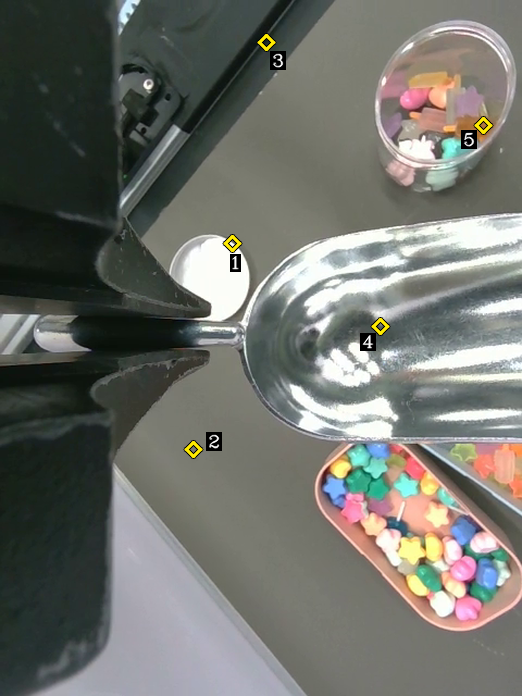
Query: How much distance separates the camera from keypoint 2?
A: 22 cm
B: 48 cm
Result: B
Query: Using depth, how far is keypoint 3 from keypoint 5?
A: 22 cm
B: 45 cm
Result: A
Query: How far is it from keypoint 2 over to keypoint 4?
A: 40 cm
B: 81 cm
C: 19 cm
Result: A
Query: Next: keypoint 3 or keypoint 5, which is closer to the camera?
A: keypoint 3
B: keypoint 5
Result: B
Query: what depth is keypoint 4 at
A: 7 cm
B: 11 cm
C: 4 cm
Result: B
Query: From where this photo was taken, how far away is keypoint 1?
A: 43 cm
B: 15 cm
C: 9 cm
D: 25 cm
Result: A
